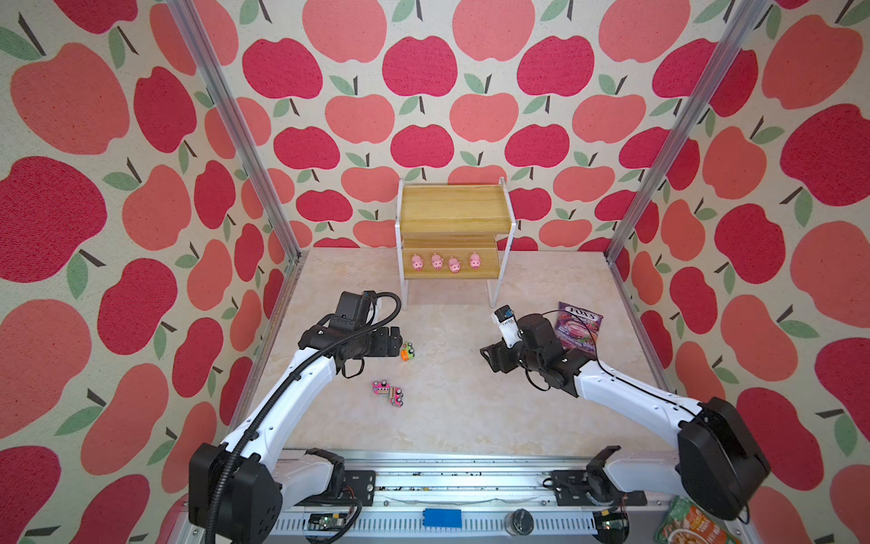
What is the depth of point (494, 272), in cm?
95.9
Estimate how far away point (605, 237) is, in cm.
122.3
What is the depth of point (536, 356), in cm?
65.5
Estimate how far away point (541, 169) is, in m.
1.03
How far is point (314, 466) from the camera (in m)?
0.61
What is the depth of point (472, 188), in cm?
93.3
